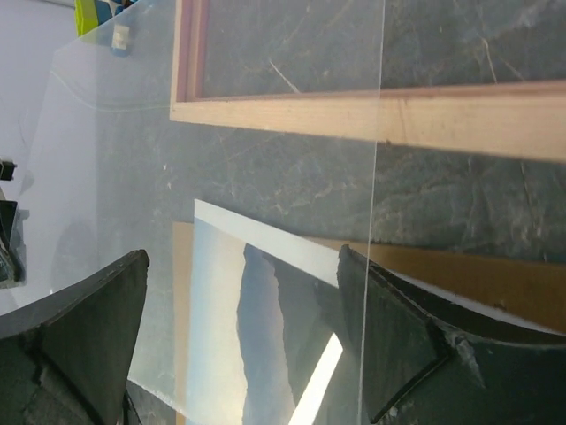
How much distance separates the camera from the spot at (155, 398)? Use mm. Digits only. 433
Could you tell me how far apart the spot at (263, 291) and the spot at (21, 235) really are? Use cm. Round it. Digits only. 33
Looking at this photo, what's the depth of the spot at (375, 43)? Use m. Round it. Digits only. 0.16
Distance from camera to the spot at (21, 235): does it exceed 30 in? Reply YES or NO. NO.
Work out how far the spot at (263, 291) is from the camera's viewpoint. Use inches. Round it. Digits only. 9
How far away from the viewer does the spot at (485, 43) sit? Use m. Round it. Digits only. 0.13
